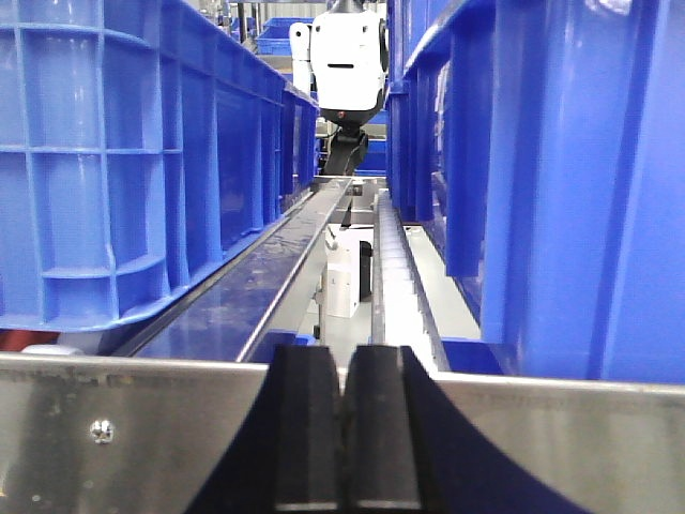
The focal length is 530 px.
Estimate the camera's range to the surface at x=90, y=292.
9.3 inches.
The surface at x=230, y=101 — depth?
15.2 inches.
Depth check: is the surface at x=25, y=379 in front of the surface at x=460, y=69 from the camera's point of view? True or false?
True.
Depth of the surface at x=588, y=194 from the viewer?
7.3 inches.
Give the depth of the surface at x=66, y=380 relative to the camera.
7.5 inches.
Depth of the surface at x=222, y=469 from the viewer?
3.0 inches.
